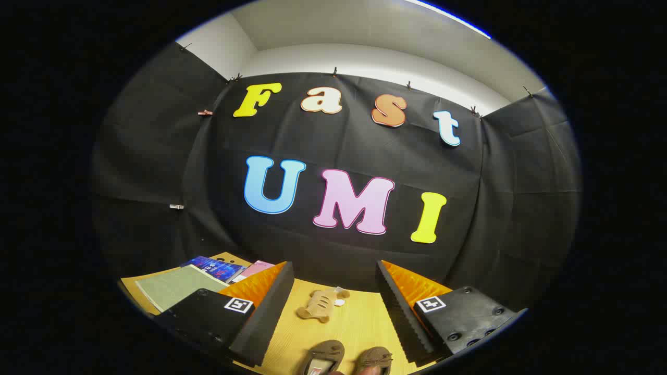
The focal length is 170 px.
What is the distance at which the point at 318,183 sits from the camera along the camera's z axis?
0.830 metres

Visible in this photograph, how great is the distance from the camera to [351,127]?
844 mm

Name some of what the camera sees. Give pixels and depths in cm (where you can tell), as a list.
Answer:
- green book (174, 289)
- small tan plush toy (319, 304): 47.1 cm
- blue book (216, 268): 52.2 cm
- wooden table (359, 323)

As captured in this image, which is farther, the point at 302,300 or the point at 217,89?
the point at 217,89

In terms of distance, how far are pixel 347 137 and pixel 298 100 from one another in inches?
17.18

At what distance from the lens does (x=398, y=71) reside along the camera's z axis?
0.917m

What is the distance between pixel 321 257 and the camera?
2.651ft

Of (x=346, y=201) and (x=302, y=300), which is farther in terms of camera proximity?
(x=346, y=201)

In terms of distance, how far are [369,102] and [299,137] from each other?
0.475 metres

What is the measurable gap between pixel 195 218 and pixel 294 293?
0.827 metres

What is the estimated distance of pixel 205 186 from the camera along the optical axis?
0.861m

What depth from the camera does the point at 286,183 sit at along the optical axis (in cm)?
83.5

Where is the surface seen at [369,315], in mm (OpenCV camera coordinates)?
(120, 534, 488)

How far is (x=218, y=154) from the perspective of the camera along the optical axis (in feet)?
2.848

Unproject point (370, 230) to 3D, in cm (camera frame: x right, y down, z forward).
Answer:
(15.8, 20.6, 80.8)

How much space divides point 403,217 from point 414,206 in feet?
0.291

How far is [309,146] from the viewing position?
2.771 ft
